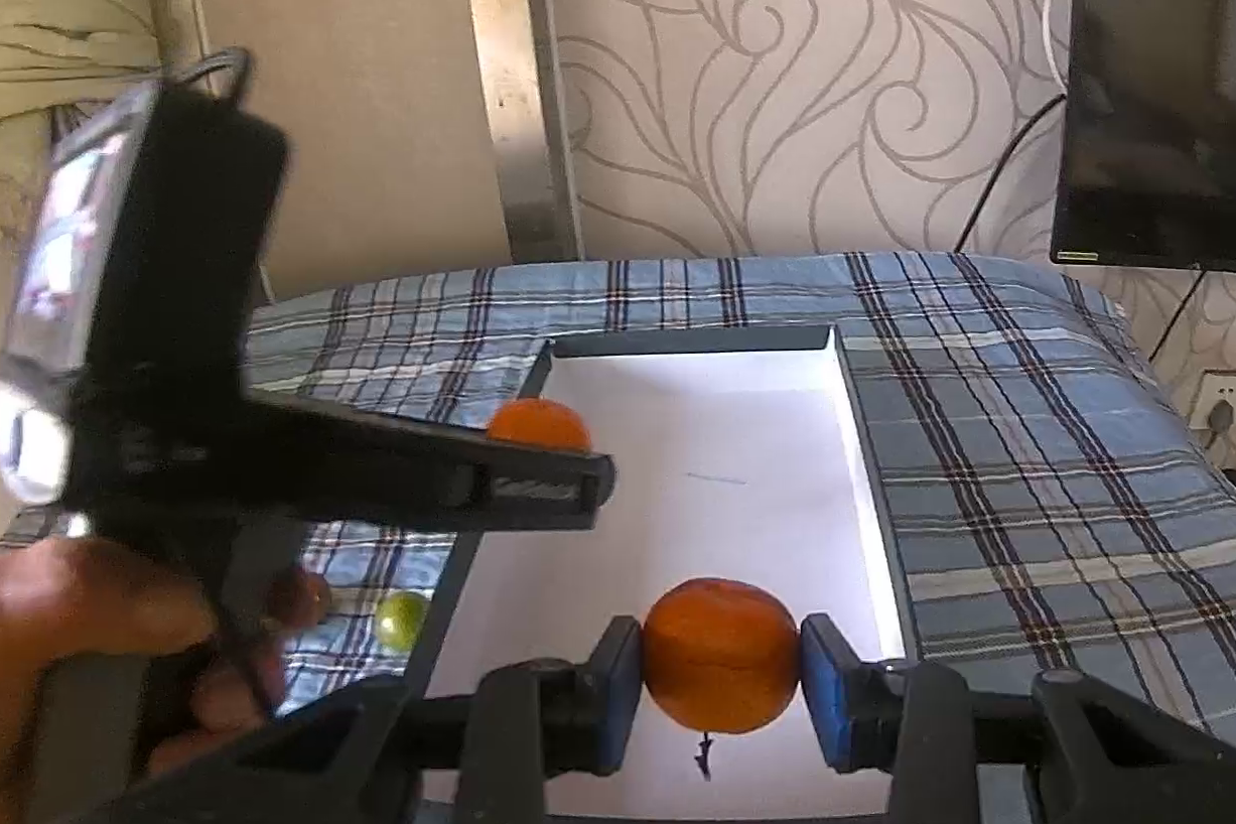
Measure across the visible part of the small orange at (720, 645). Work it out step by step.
Actual size ~ 2.8 cm
Edge pixels: (720, 578), (720, 731)
Size in pixels = 731 - 578 = 153 px
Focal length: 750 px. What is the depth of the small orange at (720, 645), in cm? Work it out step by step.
Distance from the camera = focal length * actual size / size in pixels = 750 * 2.8 / 153 = 13.7 cm
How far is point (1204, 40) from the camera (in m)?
0.487
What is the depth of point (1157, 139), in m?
0.550
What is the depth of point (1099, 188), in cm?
58.5
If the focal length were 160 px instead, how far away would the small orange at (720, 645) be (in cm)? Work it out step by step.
Distance from the camera = focal length * actual size / size in pixels = 160 * 2.8 / 153 = 2.9 cm
